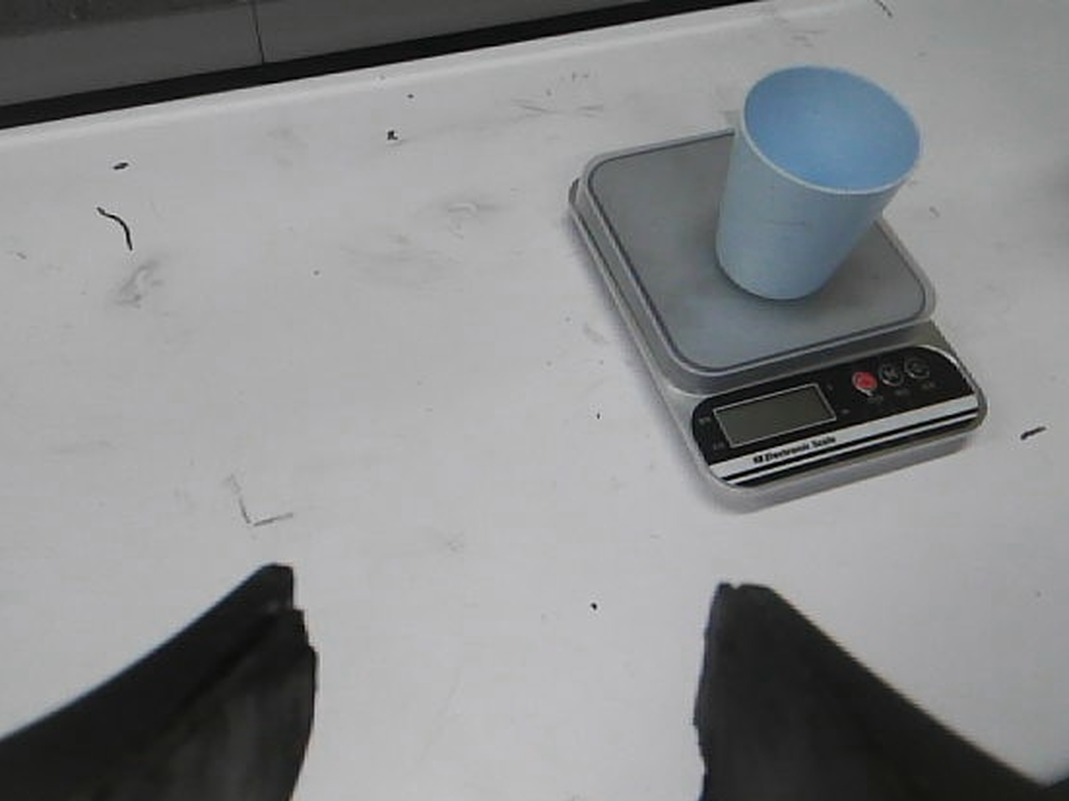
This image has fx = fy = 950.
**Which side edge of the image is the cup not close to, left or right?**
left

**If this photo were printed on thin paper and viewed from the front, which side would the cup be on, right or left?**
right

